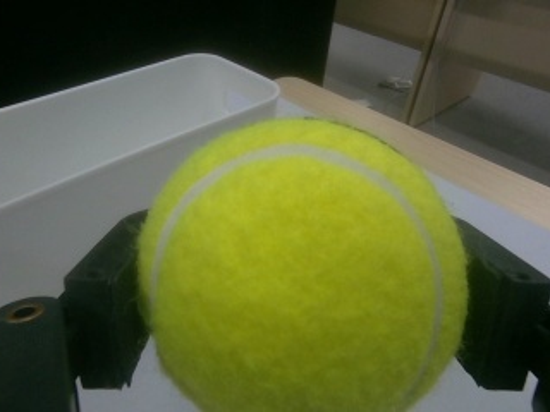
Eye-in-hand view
The point at x=389, y=107 sits 1863 mm from the camera.
The point at x=516, y=167 sits 1557 mm from the camera.
The point at x=542, y=146 sits 1678 mm from the camera.
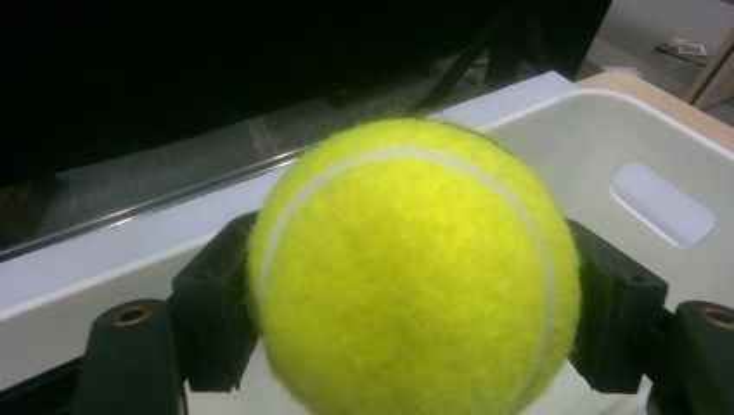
The point at x=359, y=68 sits 1181 mm from the camera.
The point at x=478, y=75 sits 1565 mm from the camera.
The point at x=189, y=249 sits 114 mm from the camera.
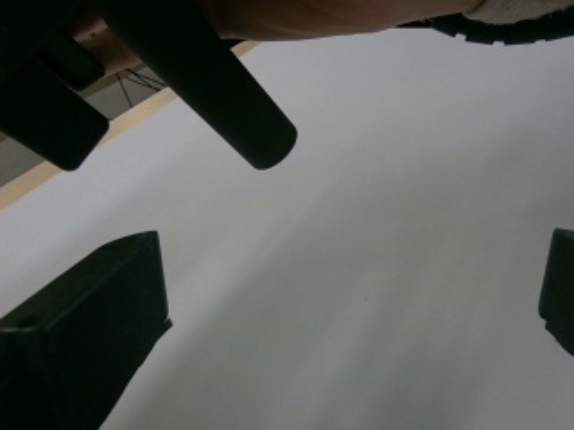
The point at x=253, y=380 sits 204 mm from the camera.
The point at x=510, y=285 sits 214 mm from the camera.
The point at x=260, y=366 sits 209 mm from the camera.
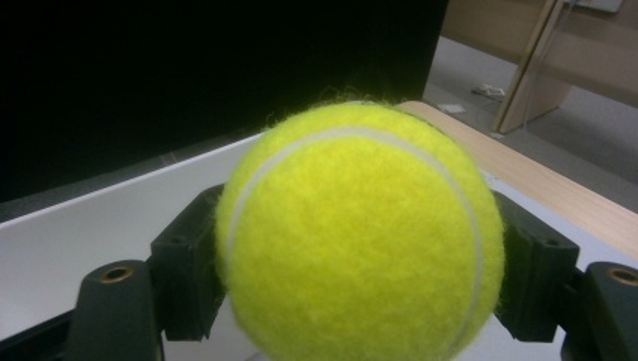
The point at x=527, y=60 sits 1381 mm from the camera.
The point at x=569, y=38 sits 1264 mm from the camera.
The point at x=246, y=38 sits 1081 mm from the camera.
